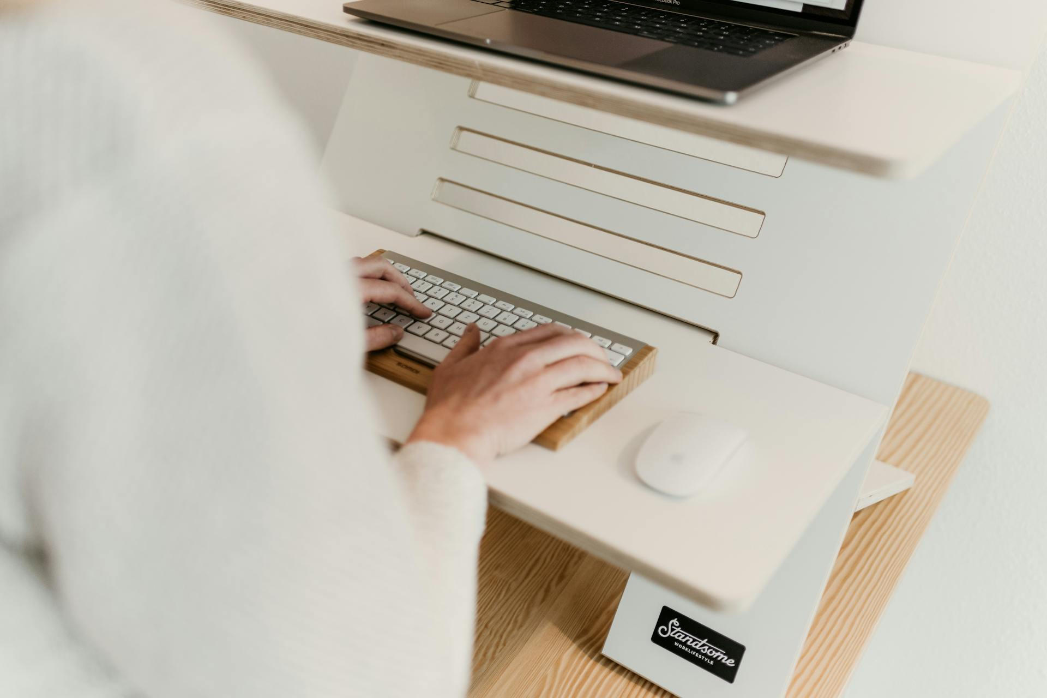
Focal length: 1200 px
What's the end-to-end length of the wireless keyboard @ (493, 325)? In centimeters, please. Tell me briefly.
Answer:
My estimate is 26.8 centimeters.
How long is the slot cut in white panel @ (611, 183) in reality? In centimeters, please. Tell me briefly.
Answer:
Probably 32.9 centimeters.
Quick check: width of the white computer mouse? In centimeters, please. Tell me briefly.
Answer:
My estimate is 6.3 centimeters.
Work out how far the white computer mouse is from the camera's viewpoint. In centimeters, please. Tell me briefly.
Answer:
It's about 96.5 centimeters away.
